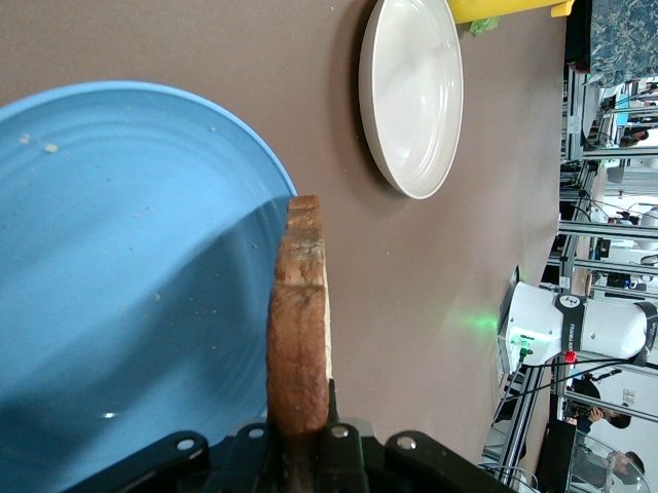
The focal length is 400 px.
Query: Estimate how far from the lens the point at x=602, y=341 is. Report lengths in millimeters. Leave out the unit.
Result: 786
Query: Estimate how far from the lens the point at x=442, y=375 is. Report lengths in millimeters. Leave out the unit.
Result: 593
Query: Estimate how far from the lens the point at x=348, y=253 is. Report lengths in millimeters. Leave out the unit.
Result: 352
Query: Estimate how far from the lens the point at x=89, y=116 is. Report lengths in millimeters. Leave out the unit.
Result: 164
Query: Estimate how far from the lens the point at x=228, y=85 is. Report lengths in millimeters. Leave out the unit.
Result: 232
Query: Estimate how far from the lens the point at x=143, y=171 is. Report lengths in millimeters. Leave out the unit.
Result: 189
